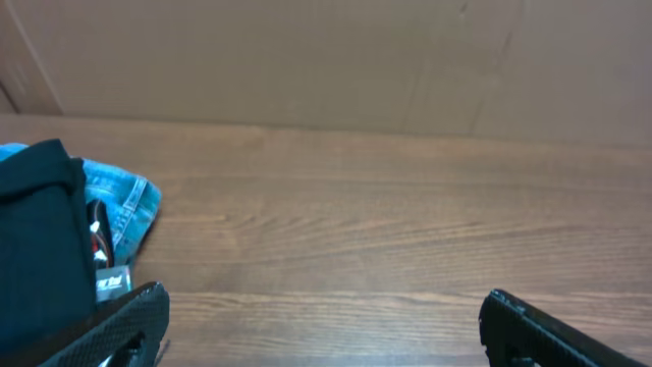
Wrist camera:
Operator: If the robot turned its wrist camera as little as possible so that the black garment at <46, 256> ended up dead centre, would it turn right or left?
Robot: left
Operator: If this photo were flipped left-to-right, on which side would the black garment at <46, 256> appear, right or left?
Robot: right
